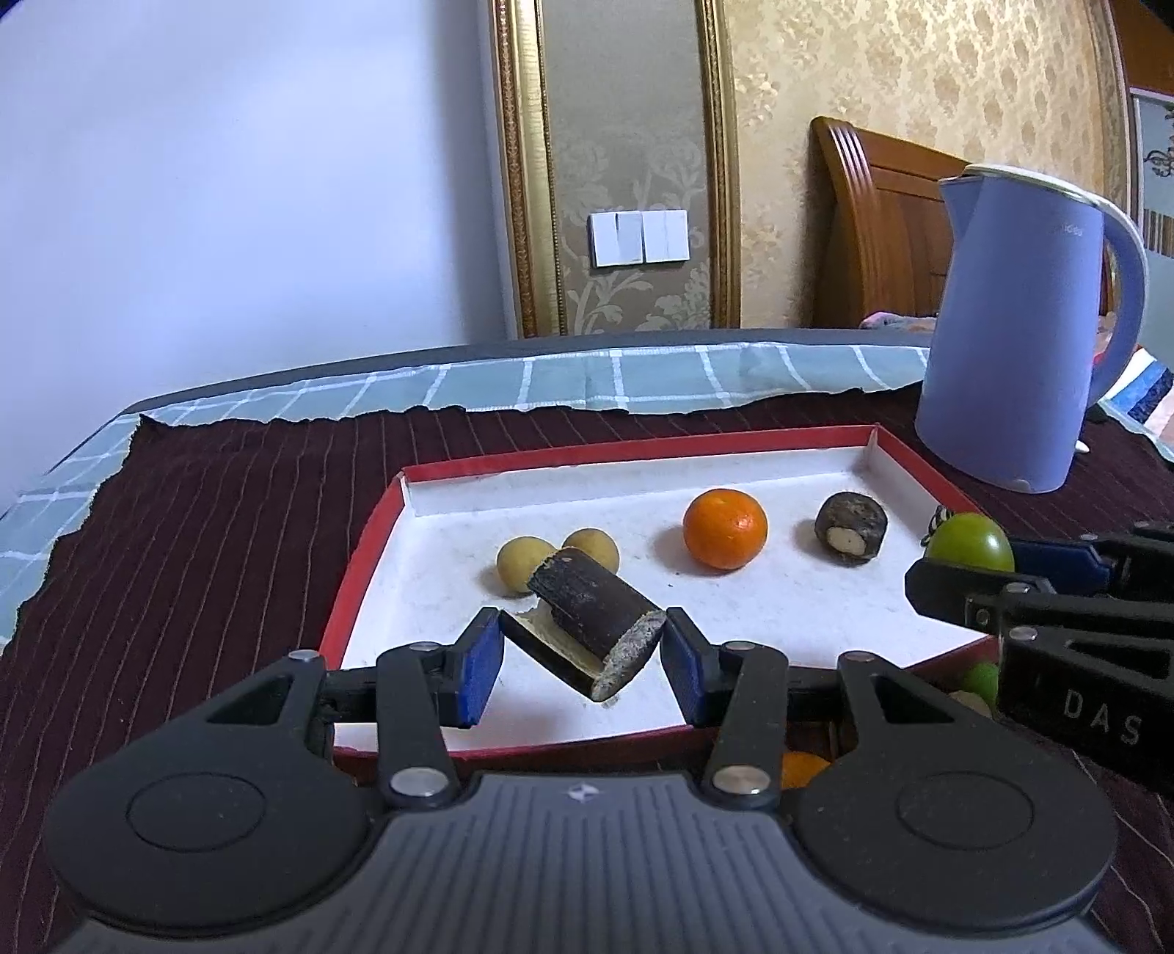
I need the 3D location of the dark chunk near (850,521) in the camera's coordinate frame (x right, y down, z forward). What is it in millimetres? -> (139, 17, 260)
